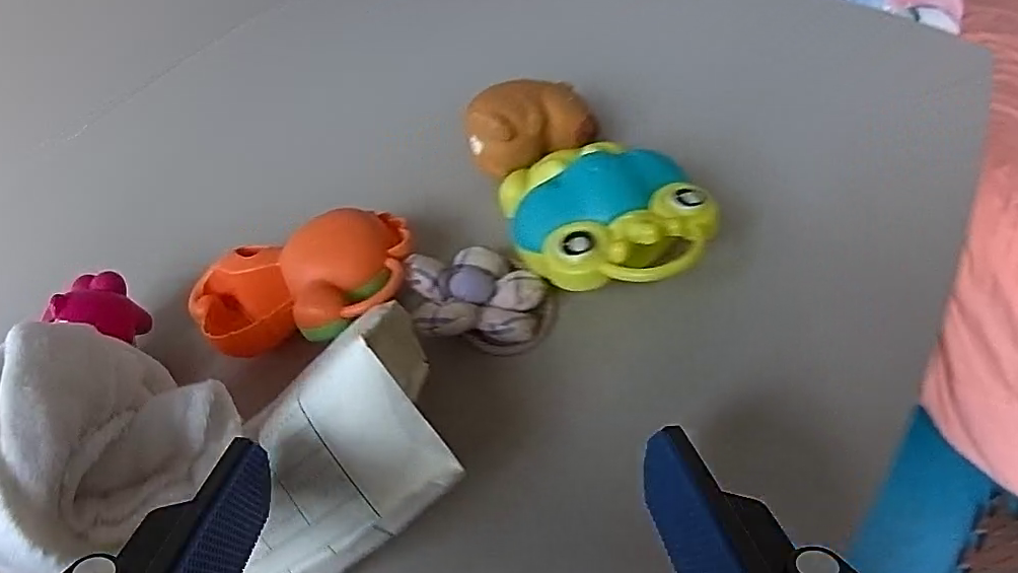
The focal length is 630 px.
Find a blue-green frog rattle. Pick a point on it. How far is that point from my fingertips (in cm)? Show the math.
Where the fingertips would meet: pixel (461, 456), depth ≈ 12.9 cm
Blue-green frog rattle: pixel (609, 211), depth ≈ 16.1 cm
Ahead = object depth − fingertip depth = 16.1 − 12.9 = 3.2 cm
Right of the fingertips ≈ 3.9 cm
Down from the fingertips ≈ -5.6 cm
Total distance = √(ahead² + right² + down²) = √(3.2² + 3.9² + (-5.6)²) = 7.5 cm
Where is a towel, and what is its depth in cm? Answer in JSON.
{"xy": [52, 444], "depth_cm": 9.0}
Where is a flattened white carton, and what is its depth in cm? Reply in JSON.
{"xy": [346, 464], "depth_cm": 12.2}
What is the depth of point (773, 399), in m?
0.140
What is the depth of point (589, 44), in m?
0.280
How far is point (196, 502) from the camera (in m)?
0.089
